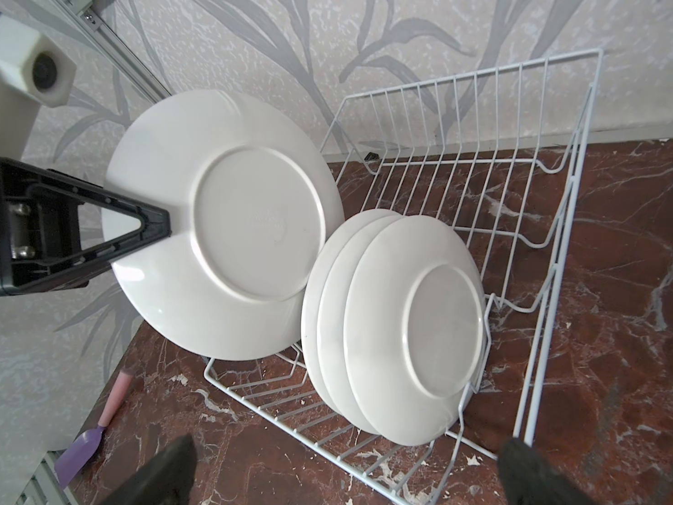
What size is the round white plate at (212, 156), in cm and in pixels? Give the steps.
True size ≈ 17.8 cm
Edge pixels: (171, 340), (259, 101)
Apparent size = √((259 - 171)² + (340 - 101)²) = 255 px
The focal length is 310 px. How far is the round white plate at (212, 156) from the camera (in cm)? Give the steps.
Distance = focal length · true size / apparent size = 310 · 17.8 / 255 = 21.6 cm
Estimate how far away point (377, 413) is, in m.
0.244
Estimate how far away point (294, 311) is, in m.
0.259
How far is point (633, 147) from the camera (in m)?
0.375
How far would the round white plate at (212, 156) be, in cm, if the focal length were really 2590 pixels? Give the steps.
Distance = focal length · true size / apparent size = 2590 · 17.8 / 255 = 180.8 cm
